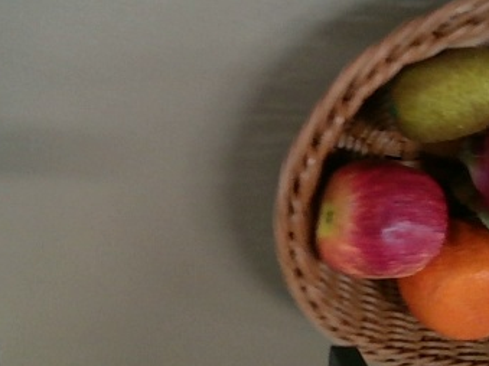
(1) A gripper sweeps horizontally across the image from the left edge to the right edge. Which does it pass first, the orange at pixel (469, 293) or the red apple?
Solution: the red apple
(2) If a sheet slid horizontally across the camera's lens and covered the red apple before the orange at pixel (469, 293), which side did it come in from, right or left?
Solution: left
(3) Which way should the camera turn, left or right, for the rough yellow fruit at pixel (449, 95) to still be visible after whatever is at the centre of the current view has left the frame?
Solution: right
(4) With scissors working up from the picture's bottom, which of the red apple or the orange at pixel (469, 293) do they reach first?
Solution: the orange
